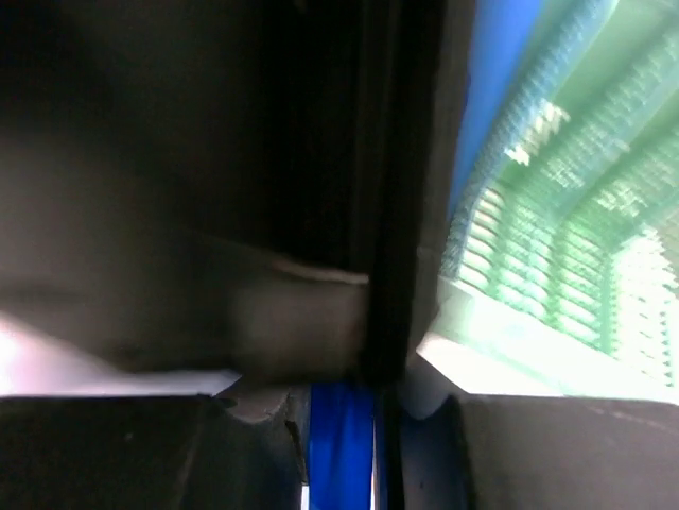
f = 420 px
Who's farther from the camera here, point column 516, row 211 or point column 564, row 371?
Point column 516, row 211
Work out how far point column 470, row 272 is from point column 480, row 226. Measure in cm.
About 7.5 cm
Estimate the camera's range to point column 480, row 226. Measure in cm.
About 51.0 cm
